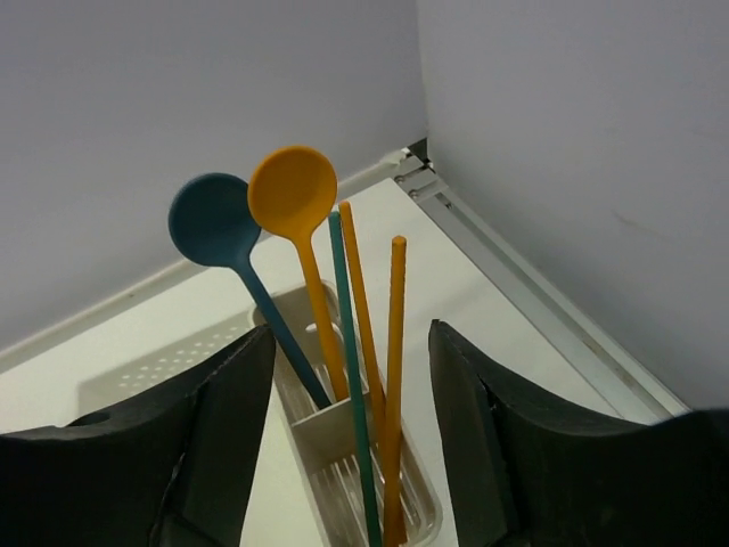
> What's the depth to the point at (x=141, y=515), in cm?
6.4 cm
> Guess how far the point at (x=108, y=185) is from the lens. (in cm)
38.2 cm
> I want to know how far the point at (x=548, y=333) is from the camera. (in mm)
357 mm
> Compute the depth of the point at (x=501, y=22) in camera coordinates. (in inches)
12.4 in
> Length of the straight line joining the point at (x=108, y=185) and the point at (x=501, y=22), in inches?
13.3 in
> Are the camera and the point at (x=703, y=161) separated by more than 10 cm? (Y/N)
Y
